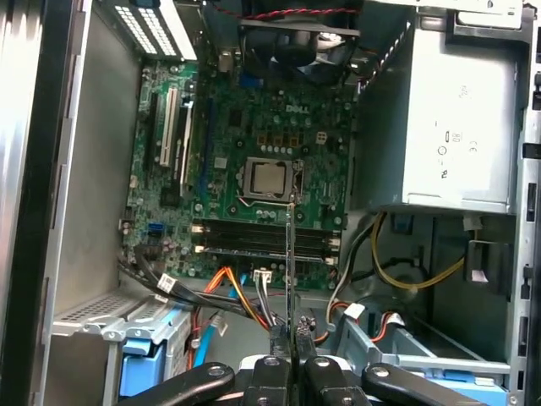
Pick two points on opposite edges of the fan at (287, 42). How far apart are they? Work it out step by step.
Actual size: about 9.2 cm
Endpoints: (240, 42), (356, 43)
Size in the image = sqrt((356 - 240)^2 + (43 - 42)^2) = 116 px
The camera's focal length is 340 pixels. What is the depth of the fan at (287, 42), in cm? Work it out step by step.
Depth = focal length * actual size / size in the image = 340 * 9.2 / 116 = 27.0 cm
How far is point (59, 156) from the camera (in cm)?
22.6
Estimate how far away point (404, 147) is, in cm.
24.3
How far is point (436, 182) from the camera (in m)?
0.239
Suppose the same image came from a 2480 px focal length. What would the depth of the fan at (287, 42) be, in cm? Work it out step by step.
Depth = focal length * actual size / size in the image = 2480 * 9.2 / 116 = 196.7 cm
